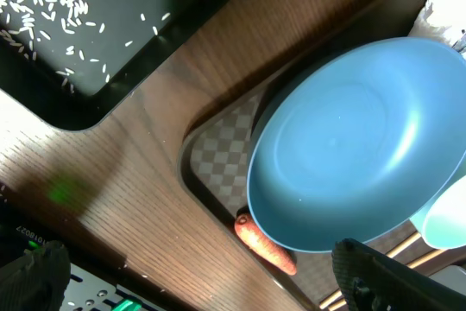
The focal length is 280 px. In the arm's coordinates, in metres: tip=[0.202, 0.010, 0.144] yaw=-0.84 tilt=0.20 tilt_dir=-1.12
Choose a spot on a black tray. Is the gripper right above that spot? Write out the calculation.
Black tray: at (72, 112)
Where the gripper would land: (161, 106)
Gap right in the image ≈ -0.063 m
Gap up in the image ≈ 0.004 m
Image right, in the arm's axes = (cos(yaw), sin(yaw)) = (cos(-0.84), sin(-0.84)) = (0.667, -0.745)
Image up, in the arm's axes = (-sin(yaw), cos(yaw)) = (0.745, 0.667)
Move = gap right · image right + gap up · image up = -0.063 · (0.667, -0.745) + 0.004 · (0.745, 0.667) = (-0.039, 0.050) m
Goal = tip + move = (0.202, 0.010) + (-0.039, 0.050) = (0.163, 0.060) m
Distance to move = √((-0.039)² + 0.050²) = 0.063 m
Lined up (within 0.02 m)? 0.063 ≥ 0.02, so no
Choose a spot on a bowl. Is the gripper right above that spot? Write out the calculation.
Bowl: at (362, 139)
Where the gripper would land: (161, 106)
Gap right in the image ≈ 0.192 m
Gap up in the image ≈ -0.040 m
Image right, in the arm's axes = (cos(yaw), sin(yaw)) = (cos(-0.84), sin(-0.84)) = (0.667, -0.745)
Image up, in the arm's axes = (-sin(yaw), cos(yaw)) = (0.745, 0.667)
Move = gap right · image right + gap up · image up = 0.192 · (0.667, -0.745) + (-0.040) · (0.745, 0.667) = (0.098, -0.170) m
Goal = tip + move = (0.202, 0.010) + (0.098, -0.170) = (0.300, -0.160) m
Distance to move = √(0.098² + (-0.170)²) = 0.196 m
Lined up (within 0.02 m)? 0.196 ≥ 0.02, so no
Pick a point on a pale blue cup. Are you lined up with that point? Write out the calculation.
Pale blue cup: at (443, 219)
Where the gripper would land: (161, 106)
Gap right in the image ≈ 0.294 m
Gap up in the image ≈ -0.128 m
Image right, in the arm's axes = (cos(yaw), sin(yaw)) = (cos(-0.84), sin(-0.84)) = (0.667, -0.745)
Image up, in the arm's axes = (-sin(yaw), cos(yaw)) = (0.745, 0.667)
Move = gap right · image right + gap up · image up = 0.294 · (0.667, -0.745) + (-0.128) · (0.745, 0.667) = (0.101, -0.304) m
Goal = tip + move = (0.202, 0.010) + (0.101, -0.304) = (0.303, -0.294) m
Distance to move = √(0.101² + (-0.304)²) = 0.320 m
Lined up (within 0.02 m)? 0.320 ≥ 0.02, so no
